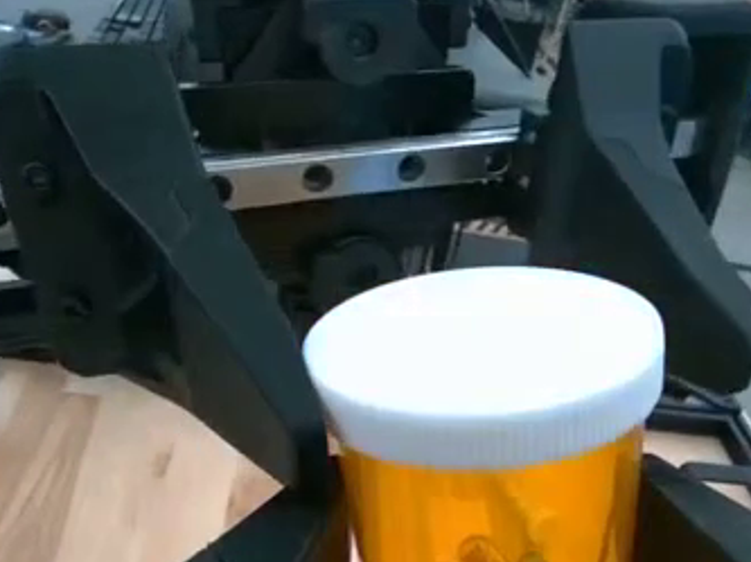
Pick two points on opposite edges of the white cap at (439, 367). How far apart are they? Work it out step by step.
Real size ≈ 4.1 cm
Opposite edges: (307, 367), (661, 367)
Apparent size = 661 − 307 = 354 px
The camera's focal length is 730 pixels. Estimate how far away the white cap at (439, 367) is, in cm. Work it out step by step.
Distance from the camera = focal length × real size / apparent size = 730 × 4.1 / 354 = 8.5 cm
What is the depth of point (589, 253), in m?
0.14
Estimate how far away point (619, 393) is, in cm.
7.9
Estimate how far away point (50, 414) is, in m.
0.51
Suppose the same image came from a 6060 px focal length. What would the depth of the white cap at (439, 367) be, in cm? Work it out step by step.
Distance from the camera = focal length × real size / apparent size = 6060 × 4.1 / 354 = 70.2 cm
